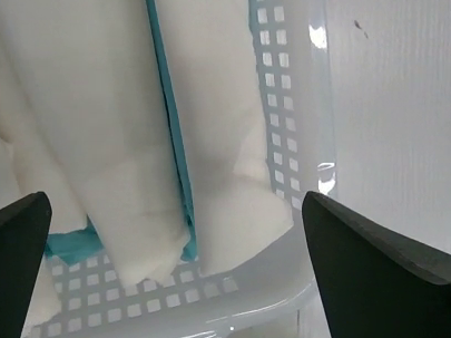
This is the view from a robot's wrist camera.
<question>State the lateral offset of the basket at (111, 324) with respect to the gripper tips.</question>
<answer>left by 31 mm</answer>
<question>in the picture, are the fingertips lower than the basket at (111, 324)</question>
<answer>no</answer>
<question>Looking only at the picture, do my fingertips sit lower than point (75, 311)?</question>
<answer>no</answer>
